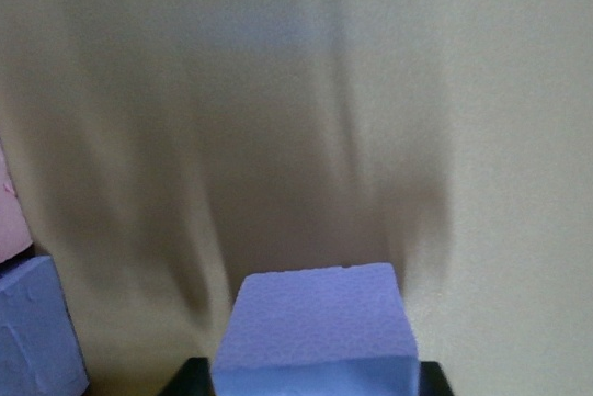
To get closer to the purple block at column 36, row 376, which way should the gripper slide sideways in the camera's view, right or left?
left
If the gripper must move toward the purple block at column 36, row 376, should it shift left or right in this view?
left
